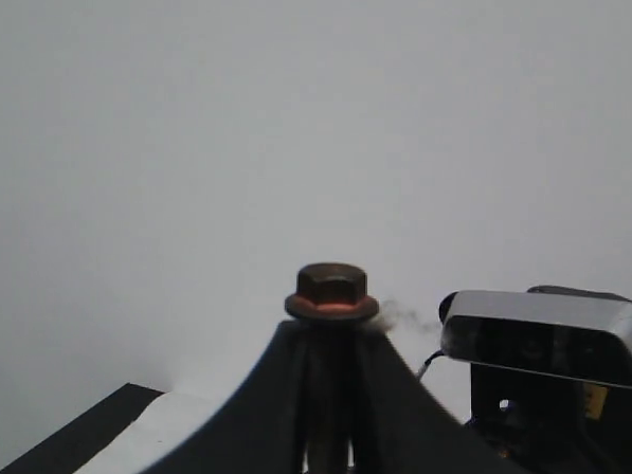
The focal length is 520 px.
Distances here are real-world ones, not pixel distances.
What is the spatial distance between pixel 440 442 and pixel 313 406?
4.1 centimetres

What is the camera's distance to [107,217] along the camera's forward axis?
73.0 centimetres

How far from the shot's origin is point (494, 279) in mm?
604

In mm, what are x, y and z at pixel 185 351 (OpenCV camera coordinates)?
(-187, 165, 763)

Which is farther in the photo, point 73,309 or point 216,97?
point 73,309

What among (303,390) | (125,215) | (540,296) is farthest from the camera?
(125,215)

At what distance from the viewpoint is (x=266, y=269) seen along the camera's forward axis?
0.686m

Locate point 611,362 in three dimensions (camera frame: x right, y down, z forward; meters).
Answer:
(0.105, 0.044, 0.190)

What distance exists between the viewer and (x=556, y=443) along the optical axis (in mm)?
209

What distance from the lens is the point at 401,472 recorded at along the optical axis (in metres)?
0.065

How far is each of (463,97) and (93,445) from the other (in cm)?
60.8

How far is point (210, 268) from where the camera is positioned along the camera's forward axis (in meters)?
0.710

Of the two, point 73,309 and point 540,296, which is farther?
point 73,309

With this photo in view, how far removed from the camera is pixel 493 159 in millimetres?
562

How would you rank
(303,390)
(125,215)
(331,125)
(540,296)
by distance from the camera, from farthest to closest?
(125,215)
(331,125)
(540,296)
(303,390)

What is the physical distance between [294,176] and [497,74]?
253mm

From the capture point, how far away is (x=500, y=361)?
0.705ft

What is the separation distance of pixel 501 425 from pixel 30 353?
0.816 metres

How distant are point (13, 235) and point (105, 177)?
191mm

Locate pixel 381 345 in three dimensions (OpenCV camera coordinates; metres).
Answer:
(0.013, 0.021, 0.104)

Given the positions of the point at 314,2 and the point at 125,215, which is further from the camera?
the point at 125,215

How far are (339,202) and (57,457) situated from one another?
452 mm

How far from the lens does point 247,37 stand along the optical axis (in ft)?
1.974
